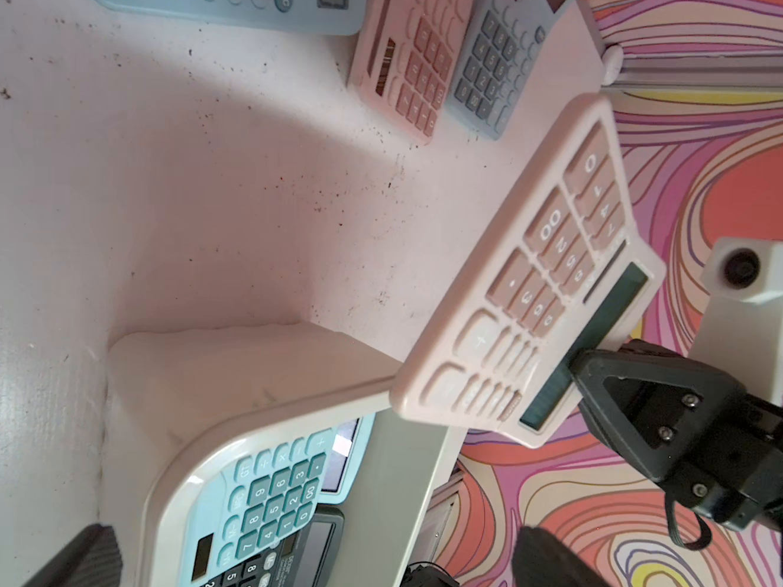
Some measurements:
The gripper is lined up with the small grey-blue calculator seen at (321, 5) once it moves 0.009 m to the left and 0.139 m up.
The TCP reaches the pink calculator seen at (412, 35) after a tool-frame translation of 0.054 m to the right, 0.135 m up and 0.284 m forward.
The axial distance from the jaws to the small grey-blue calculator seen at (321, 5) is 0.216 m.
